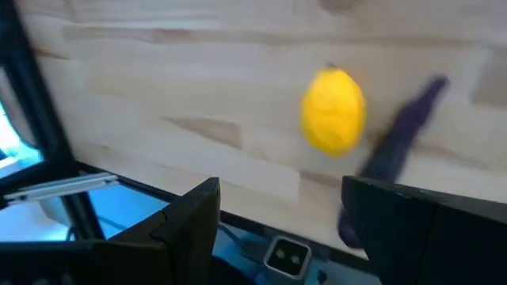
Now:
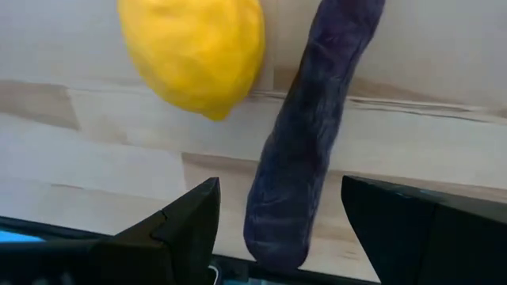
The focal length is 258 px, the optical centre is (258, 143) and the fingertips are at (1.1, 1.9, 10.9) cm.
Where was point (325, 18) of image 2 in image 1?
[400, 117]
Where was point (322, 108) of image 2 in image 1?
[394, 158]
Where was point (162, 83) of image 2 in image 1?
[315, 138]
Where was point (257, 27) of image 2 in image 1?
[364, 119]
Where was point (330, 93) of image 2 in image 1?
[398, 150]
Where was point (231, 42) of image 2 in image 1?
[354, 127]
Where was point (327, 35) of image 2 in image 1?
[401, 125]
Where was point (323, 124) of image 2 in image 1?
[394, 166]
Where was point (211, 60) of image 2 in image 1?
[344, 134]
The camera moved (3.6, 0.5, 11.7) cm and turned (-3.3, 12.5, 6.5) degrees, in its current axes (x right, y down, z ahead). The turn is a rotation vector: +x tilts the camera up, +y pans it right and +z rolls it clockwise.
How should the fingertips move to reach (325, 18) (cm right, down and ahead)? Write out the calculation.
Match in image 1: (400, 117)
Lens distortion: small
Without the rotation = (400, 117) rotated by (3.3, -12.5, -6.5) degrees = (330, 93)
Disparity in y = 93 - 18 = 75 px
Pixels from centre = 93 - 143 = -50 px
Depth = (focal length * move down - pixels from centre * move ahead) / disparity = (258 * 0.5 - (-50) * 11.7) / 75 = (129 - (-585)) / 75 = 714 / 75 = 9.5 cm
Right of the camera = (x - centre x) * depth / focal length = (325 - 258) * 9.5 / 258 = 2.5 cm
Down from the camera = (y - centre y) * depth / focal length = (18 - 143) * 9.5 / 258 = -4.6 cm
From the fingertips = (right, down, depth) - fingertips = (2.5, -4.6, 9.5) - (1.1, 1.9, 10.9) = (1.4, -6.5, -1.4) cm
If I closed now, would that point be between the fingertips? no
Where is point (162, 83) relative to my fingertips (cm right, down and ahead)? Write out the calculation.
Match in image 1: (315, 138)
Lens distortion: small
Without the rotation = (315, 138) rotated by (3.3, -12.5, -6.5) degrees = (256, 120)
Disparity in x = 256 - 162 = 94 px
Pixels from centre = 256 - 258 = -2 px
Depth = (focal length * move right - pixels from centre * move ahead) / disparity = (258 * 3.6 - (-2) * 11.7) / 94 = (928.8 - (-23.4)) / 94 = 952.2 / 94 = 10.1 cm
Right of the camera = (x - centre x) * depth / focal length = (162 - 258) * 10.1 / 258 = -3.8 cm
Down from the camera = (y - centre y) * depth / focal length = (83 - 143) * 10.1 / 258 = -2.3 cm
From the fingertips = (right, down, depth) - fingertips = (-3.8, -2.3, 10.1) - (1.1, 1.9, 10.9) = (-4.9, -4.2, -0.8) cm
If I closed now, would that point be between the fingertips? no
